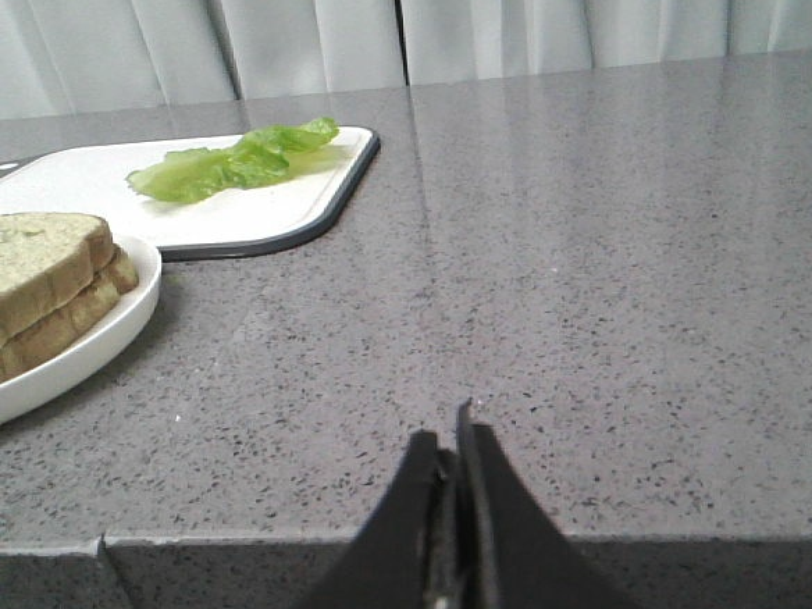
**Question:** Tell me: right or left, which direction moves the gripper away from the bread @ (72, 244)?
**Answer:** right

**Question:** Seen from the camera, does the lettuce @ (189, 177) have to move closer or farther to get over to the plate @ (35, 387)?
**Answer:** closer

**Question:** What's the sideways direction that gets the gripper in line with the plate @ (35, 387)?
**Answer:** left

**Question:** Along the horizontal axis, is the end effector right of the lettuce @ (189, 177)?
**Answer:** yes

